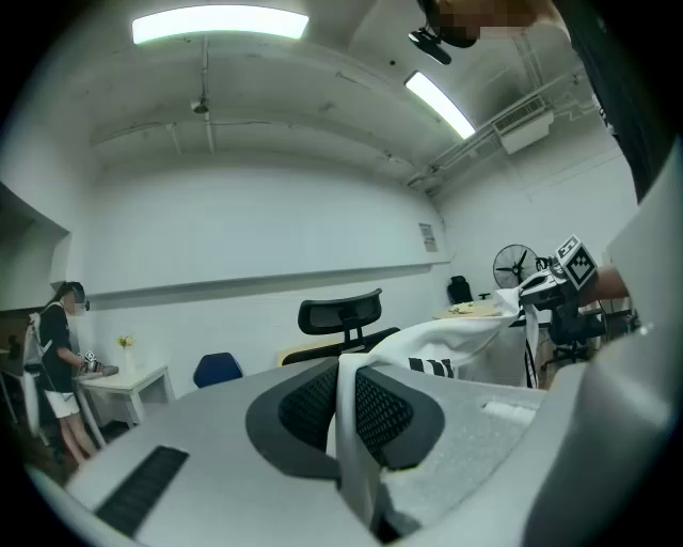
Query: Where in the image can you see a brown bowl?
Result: Not in the image
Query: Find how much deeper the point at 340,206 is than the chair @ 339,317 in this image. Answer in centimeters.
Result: Approx. 145 centimetres
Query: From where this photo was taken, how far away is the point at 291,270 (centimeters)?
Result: Approx. 161 centimetres
